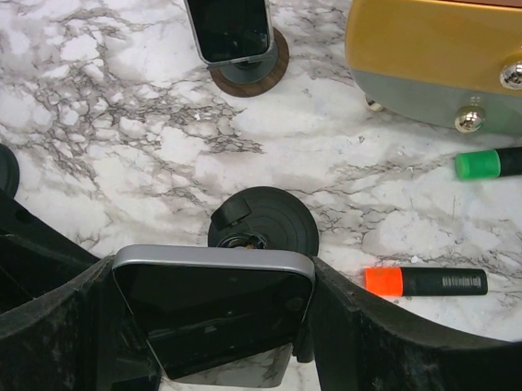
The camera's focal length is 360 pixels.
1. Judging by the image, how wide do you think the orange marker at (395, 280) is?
25mm.
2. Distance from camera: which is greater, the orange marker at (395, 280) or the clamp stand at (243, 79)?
The clamp stand.
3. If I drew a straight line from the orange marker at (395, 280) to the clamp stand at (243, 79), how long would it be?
268mm.
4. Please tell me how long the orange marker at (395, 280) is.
106mm.
